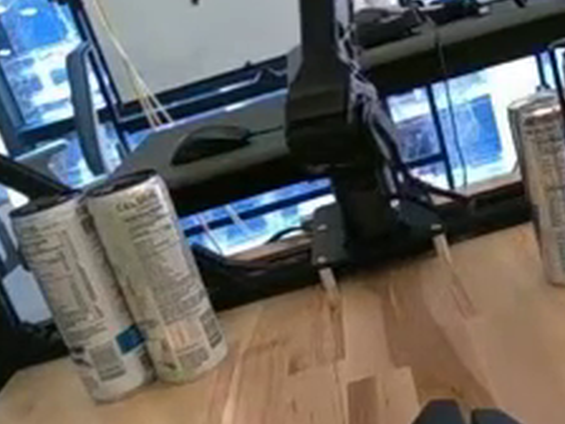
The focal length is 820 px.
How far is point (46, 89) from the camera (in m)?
3.60
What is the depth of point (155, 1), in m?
3.28
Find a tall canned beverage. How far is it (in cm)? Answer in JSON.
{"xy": [533, 114], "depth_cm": 56.4}
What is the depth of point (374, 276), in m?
0.74
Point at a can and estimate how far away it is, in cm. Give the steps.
Position in the image: (51, 223)
Edges: (38, 201), (128, 393)
Span in the image = √((128 − 38)² + (393 − 201)²) = 212 px
Physical span ≈ 15.9 cm
Distance = focal length × physical span ÷ span in the image = 820 × 15.9 ÷ 212 = 61.5 cm
